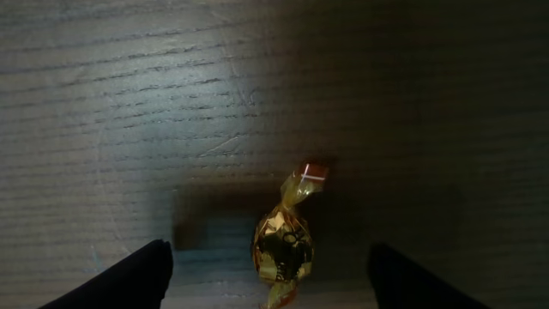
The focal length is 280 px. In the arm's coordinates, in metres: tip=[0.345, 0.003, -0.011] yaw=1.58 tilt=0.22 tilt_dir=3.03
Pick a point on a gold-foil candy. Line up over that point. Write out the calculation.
Gold-foil candy: pixel (281, 245)
Where the gripper would land: (273, 243)
Gap right in the image ≈ 0.003 m
Gap up in the image ≈ 0.005 m
Image right, in the arm's axes = (cos(yaw), sin(yaw)) = (cos(1.58), sin(1.58)) = (-0.009, 1.000)
Image up, in the arm's axes = (-sin(yaw), cos(yaw)) = (-1.000, -0.009)
Move = gap right * image right + gap up * image up = 0.003 * (-0.009, 1.000) + 0.005 * (-1.000, -0.009) = (-0.005, 0.003) m
Target = tip + move = (0.345, 0.003) + (-0.005, 0.003) = (0.340, 0.006) m
Distance to move = sqrt((-0.005)^2 + 0.003^2) = 0.006 m
Lined up before the move (within 0.02 m)? 0.006 < 0.02, so yes
